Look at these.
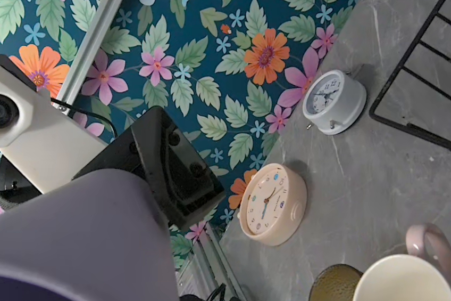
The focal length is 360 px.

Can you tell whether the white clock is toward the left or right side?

Right

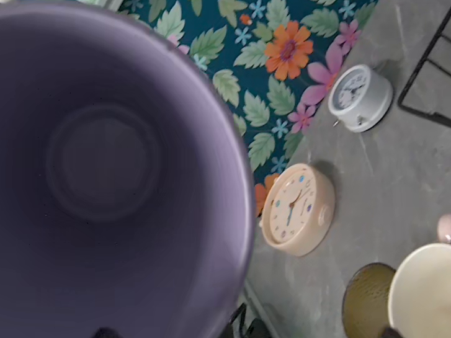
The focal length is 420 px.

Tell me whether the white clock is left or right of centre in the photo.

Right

